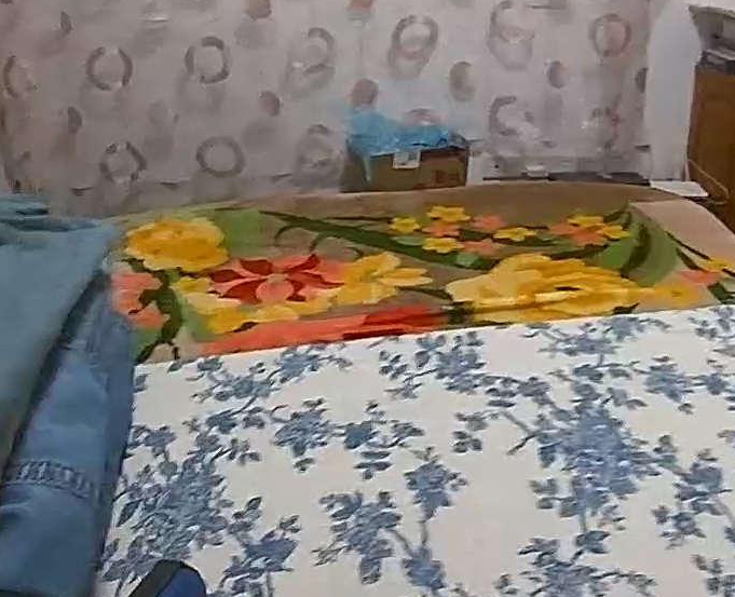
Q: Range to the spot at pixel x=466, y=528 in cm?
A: 28.6 centimeters
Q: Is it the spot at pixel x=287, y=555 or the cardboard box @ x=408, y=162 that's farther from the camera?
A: The cardboard box @ x=408, y=162
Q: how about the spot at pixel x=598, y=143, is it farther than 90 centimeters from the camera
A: Yes
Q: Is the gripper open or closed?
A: It cannot be determined.
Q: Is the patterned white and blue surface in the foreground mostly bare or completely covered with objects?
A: The white and blue surface is mostly bare.
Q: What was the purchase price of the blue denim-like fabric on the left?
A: The purchase price of the fabric cannot be determined from the photo.
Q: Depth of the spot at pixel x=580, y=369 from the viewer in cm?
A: 38.9 centimeters
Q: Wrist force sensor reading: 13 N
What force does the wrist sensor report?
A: The wrist sensor reports a force of 13 N.
